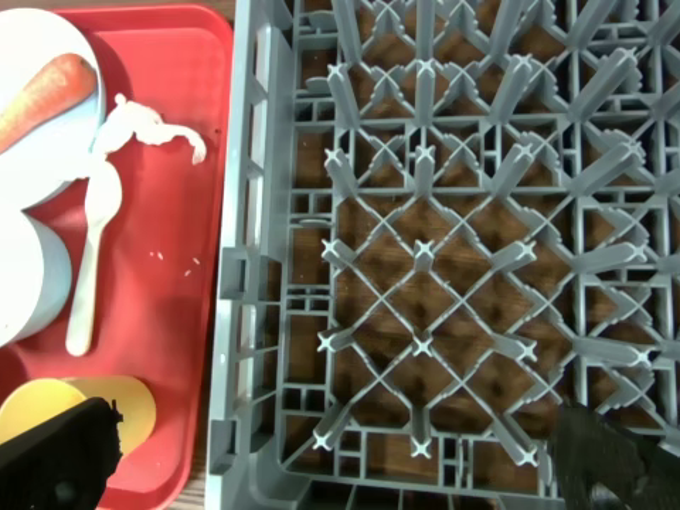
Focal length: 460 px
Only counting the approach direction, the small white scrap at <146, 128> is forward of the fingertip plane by 31.2 centimetres.
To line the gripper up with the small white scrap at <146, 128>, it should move 15.5 centimetres left and 0.9 centimetres up.
